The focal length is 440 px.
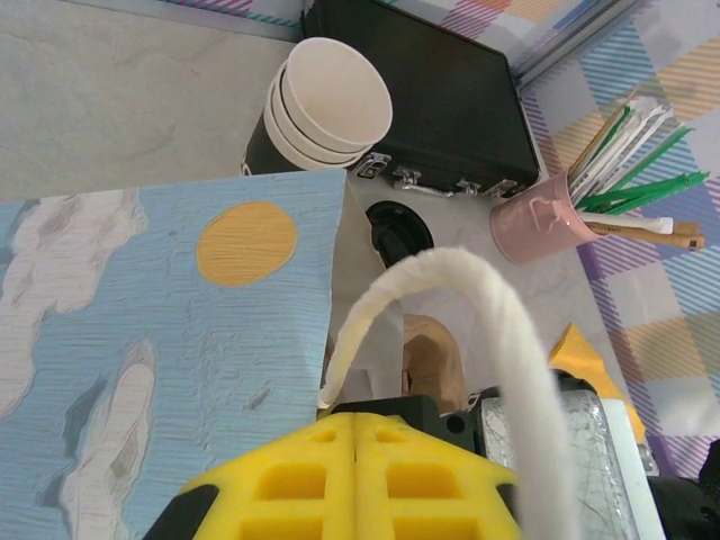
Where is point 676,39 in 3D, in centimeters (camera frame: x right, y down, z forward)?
(45.4, -32.5, 61.5)

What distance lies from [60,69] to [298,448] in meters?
0.42

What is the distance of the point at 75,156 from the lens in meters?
0.35

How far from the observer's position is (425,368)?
1.265 feet

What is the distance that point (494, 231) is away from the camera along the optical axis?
0.59 metres

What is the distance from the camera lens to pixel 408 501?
0.198ft

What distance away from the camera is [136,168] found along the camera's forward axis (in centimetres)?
36.9

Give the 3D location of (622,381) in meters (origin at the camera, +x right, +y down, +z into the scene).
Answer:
(0.399, 0.164, 0.649)

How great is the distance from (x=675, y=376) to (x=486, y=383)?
0.38 m

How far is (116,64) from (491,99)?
42.3cm

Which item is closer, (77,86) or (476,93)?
(77,86)

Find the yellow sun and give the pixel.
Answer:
(246, 244)

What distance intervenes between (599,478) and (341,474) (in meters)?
0.05

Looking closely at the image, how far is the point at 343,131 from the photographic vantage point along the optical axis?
328 millimetres

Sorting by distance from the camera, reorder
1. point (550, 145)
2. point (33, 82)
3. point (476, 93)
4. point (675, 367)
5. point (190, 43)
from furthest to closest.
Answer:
point (550, 145)
point (675, 367)
point (476, 93)
point (190, 43)
point (33, 82)

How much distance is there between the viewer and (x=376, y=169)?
46.5cm

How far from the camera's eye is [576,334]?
0.61 meters

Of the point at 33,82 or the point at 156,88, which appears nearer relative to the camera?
the point at 33,82
